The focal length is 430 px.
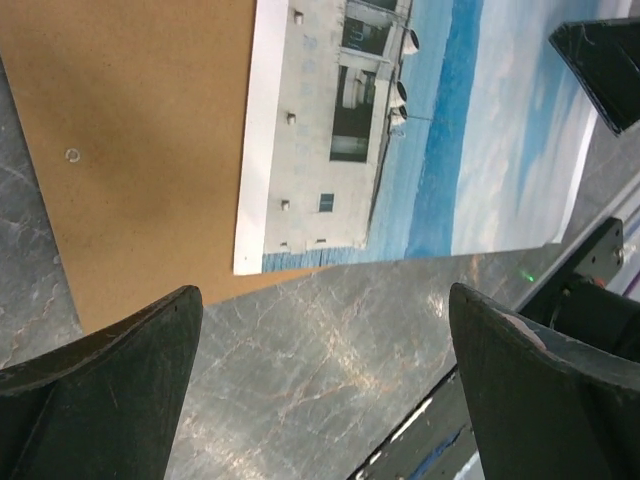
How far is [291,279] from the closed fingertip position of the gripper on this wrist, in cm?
7.8

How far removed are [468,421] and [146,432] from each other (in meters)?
0.34

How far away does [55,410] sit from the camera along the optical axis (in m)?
0.07

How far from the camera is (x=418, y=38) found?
0.22 m

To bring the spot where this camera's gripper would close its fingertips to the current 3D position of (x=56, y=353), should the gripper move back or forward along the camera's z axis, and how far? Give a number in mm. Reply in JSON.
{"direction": "back", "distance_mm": 59}

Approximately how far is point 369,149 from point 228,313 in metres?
0.11

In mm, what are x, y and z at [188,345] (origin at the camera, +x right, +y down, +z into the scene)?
(-41, 33, 136)

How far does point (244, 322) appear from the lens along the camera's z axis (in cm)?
21.8

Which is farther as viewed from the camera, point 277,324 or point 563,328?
point 563,328

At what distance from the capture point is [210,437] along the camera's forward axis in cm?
23.0

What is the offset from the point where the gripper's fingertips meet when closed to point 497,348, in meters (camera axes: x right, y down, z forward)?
(0.042, 0.007, -0.045)

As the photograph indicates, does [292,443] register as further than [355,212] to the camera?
Yes

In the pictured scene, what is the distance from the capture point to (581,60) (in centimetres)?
24.1

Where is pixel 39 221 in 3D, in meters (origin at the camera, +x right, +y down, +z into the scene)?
(-0.102, -0.007, 0.157)

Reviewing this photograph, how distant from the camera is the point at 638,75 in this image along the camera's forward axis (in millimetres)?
220

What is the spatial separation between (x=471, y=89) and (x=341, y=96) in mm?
91

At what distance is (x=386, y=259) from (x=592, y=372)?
180mm

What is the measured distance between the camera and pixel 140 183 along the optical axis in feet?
0.55

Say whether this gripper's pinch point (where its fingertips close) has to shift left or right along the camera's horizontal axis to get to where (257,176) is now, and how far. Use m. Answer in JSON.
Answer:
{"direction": "left", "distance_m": 0.029}

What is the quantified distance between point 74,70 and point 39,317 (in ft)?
0.30

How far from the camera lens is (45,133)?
14.8cm

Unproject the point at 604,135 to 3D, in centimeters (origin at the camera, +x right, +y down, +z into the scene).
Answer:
(23.6, -8.7, 35.1)

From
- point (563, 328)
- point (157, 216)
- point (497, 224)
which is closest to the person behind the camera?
point (157, 216)

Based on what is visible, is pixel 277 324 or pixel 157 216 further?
pixel 277 324

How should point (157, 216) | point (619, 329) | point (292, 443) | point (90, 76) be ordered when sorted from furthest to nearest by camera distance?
point (619, 329) > point (292, 443) > point (157, 216) > point (90, 76)

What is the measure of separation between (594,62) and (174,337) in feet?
0.85

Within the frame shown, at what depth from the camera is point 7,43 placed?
135 mm
